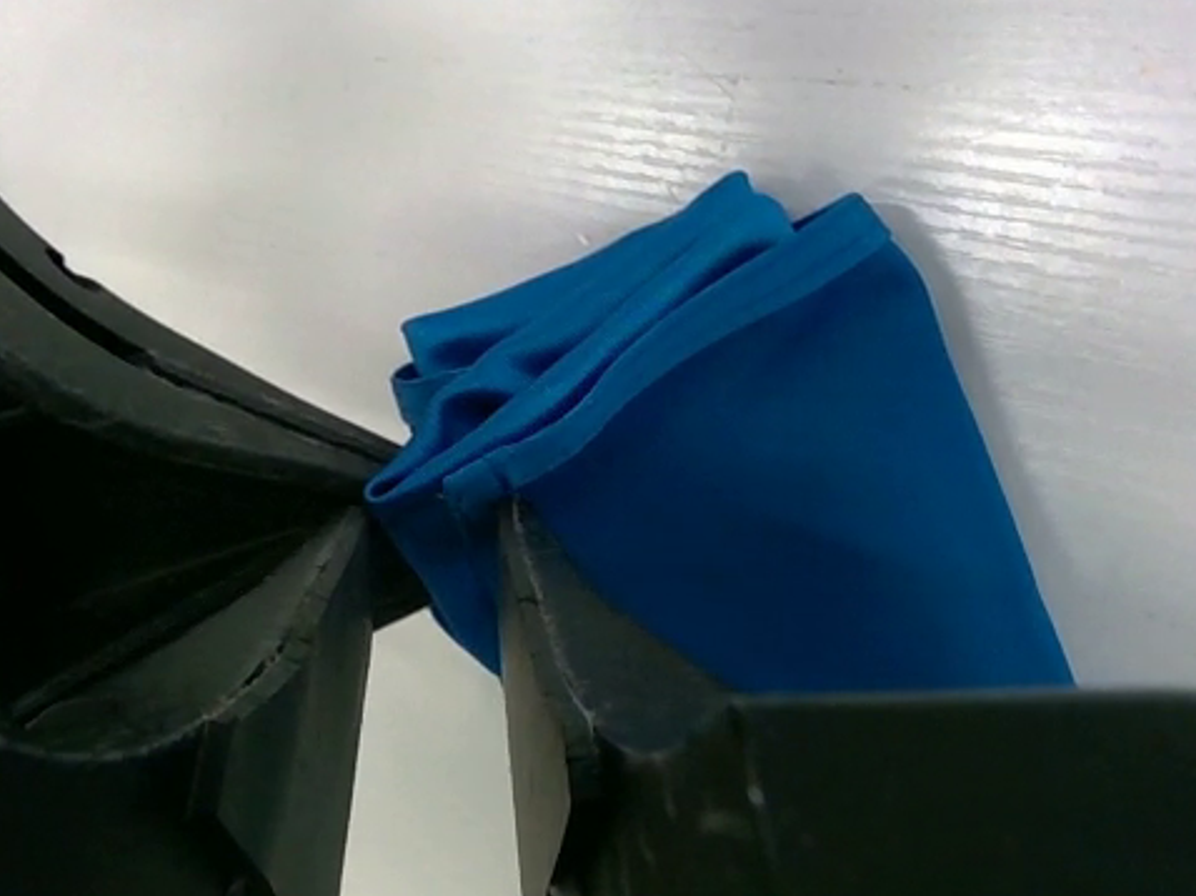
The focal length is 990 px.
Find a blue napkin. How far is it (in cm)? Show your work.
Position in the image: (721, 404)
Endpoints: (433, 606), (966, 404)
Apparent span = sqrt((966 - 433)^2 + (606 - 404)^2) = 570 px
Real span: about 8.5 cm
Distance = focal length * real span / apparent span = 990 * 8.5 / 570 = 14.8 cm
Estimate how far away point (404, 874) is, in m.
0.241
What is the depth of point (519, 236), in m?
0.205
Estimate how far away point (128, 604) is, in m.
0.132
